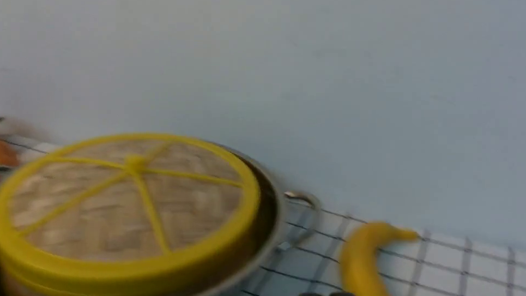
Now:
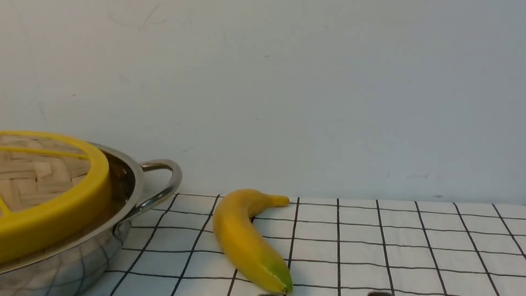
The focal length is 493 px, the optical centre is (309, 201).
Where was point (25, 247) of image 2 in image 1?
[176, 283]
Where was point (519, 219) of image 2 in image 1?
out of view
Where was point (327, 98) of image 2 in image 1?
[478, 141]
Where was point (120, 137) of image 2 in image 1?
[263, 143]
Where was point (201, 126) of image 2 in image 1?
[340, 146]
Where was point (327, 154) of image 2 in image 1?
[465, 194]
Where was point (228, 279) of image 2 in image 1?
out of view
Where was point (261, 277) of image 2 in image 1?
out of view
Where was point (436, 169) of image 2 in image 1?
out of view
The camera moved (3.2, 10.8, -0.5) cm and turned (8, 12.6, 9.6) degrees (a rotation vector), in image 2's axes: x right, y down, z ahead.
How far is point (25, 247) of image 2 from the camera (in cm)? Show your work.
Match in image 1: (176, 283)
Lens distortion: small
Without the rotation = (176, 283) rotated by (-8, -12.6, -9.6) degrees = (67, 401)
Shift in y = 401 − 247 = 154 px
Pixels from centre = 401 − 201 = 200 px
Depth = (focal length × move down − pixels from centre × move ahead) / shift = (493 × 10.8 − 200 × (-0.5)) / 154 = (5324.4 − (-100)) / 154 = 5424.4 / 154 = 35.2 cm
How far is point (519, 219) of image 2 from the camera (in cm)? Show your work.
Match in image 1: out of view, so can't triangulate
Depth ≈ 57.8 cm
